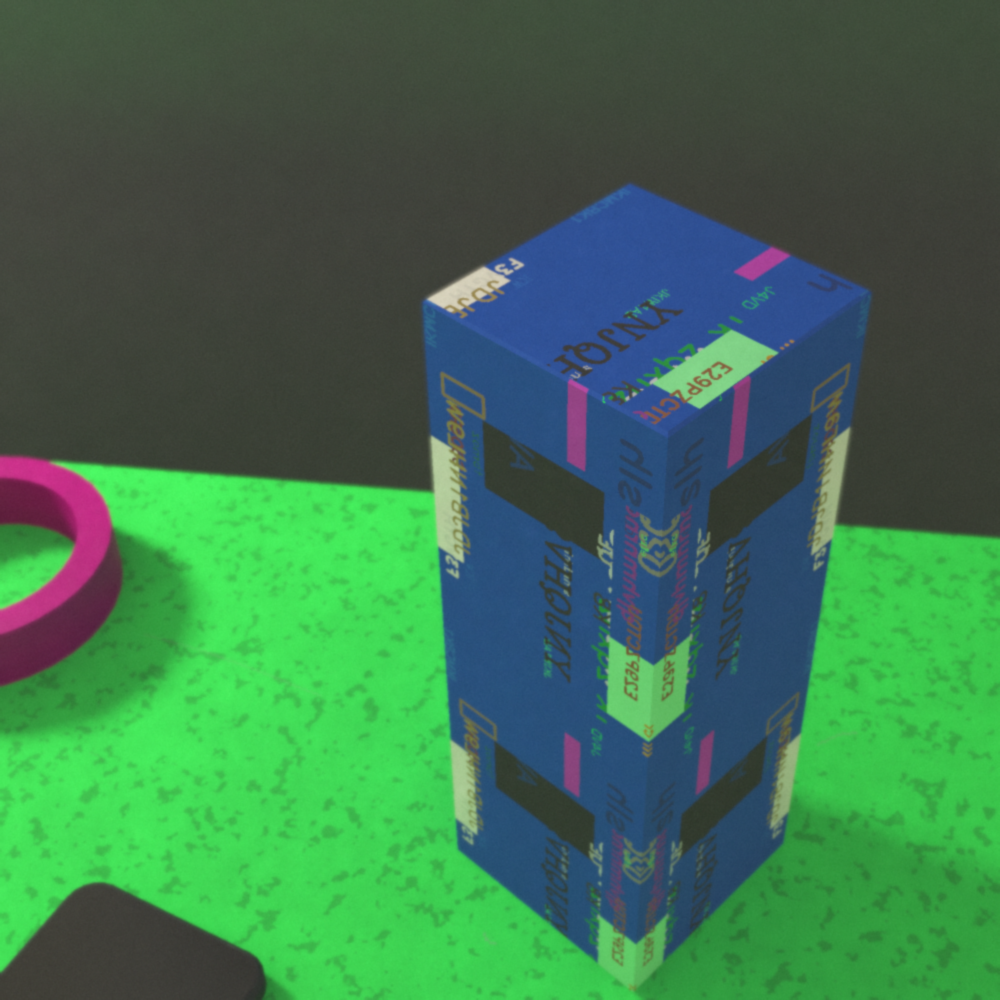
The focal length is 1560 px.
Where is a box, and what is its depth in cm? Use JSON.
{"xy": [634, 558], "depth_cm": 34.4}
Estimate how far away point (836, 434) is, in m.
0.374
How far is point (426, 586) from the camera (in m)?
0.578
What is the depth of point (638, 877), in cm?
41.3
